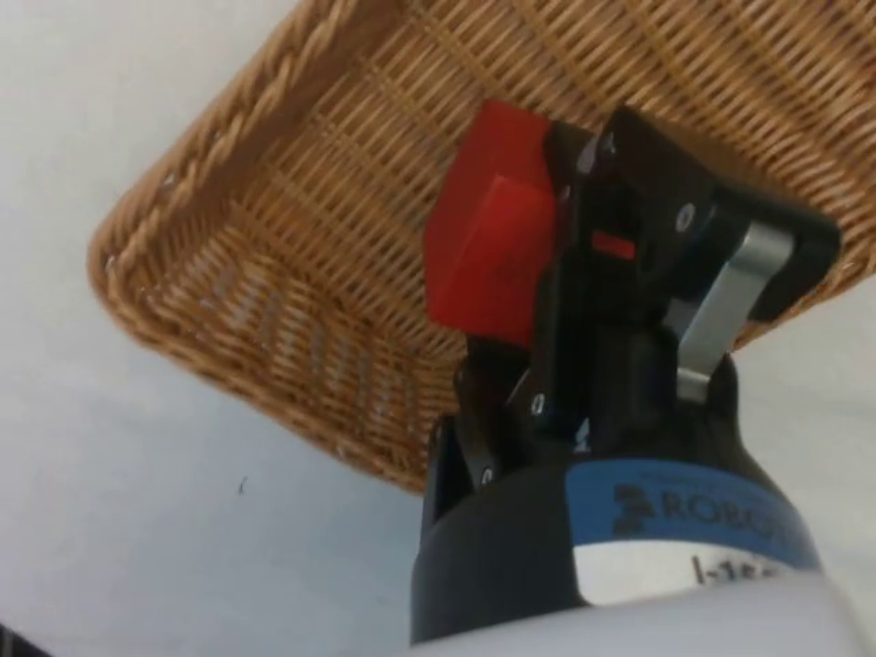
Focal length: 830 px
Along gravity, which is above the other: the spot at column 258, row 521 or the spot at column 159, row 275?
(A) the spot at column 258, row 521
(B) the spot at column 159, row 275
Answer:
B
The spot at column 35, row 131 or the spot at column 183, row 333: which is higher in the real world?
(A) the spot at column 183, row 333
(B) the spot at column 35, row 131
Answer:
A
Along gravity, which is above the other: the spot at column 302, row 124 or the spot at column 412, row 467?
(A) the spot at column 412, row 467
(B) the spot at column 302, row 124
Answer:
A
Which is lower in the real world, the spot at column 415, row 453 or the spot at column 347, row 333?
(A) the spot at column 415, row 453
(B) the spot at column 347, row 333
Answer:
B
